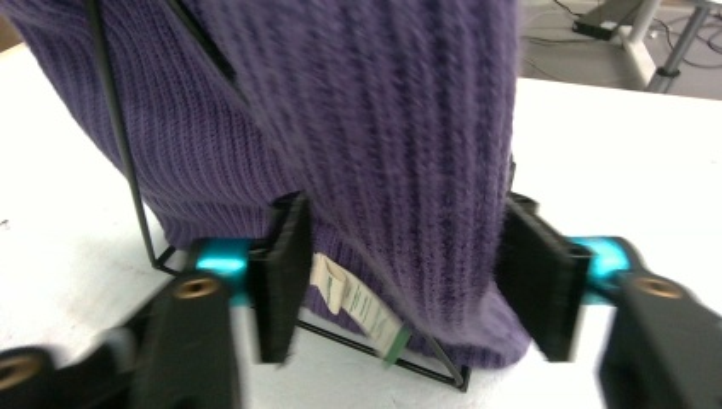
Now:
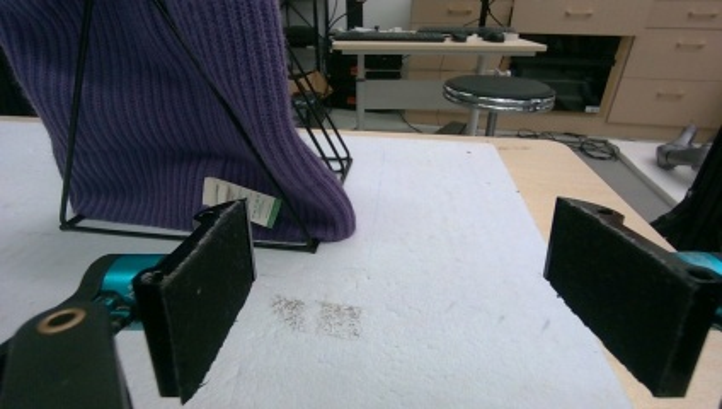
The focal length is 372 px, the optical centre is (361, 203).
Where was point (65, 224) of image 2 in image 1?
[155, 262]
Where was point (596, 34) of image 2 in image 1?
out of view
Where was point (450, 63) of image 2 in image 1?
out of view
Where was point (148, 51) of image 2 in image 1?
[222, 94]
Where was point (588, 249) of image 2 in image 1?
on the gripper
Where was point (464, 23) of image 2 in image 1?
out of view
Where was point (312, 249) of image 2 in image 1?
[462, 388]
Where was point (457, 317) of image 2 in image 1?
out of view
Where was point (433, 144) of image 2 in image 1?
[645, 132]
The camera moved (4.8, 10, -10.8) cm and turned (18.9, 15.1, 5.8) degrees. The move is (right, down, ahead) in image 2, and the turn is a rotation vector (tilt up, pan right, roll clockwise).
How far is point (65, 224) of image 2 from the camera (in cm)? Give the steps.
In image 1: (155, 262)
Lens distortion: small
Corrected for the turn = (155, 262) rotated by (-18.9, -15.1, -5.8) degrees = (-29, 470)
Parallax in y = 470 - 224 = 246 px
Pixels from centre = 470 - 203 = 267 px
Depth = (focal length * move down - pixels from centre * move ahead) / parallax = (372 * 10 - 267 * (-10.8)) / 246 = (3720 - (-2883.6)) / 246 = 6603.6 / 246 = 26.8 cm
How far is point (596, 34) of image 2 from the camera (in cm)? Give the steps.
In image 1: out of view, so can't triangulate
Depth by eye ≈ 211.2 cm
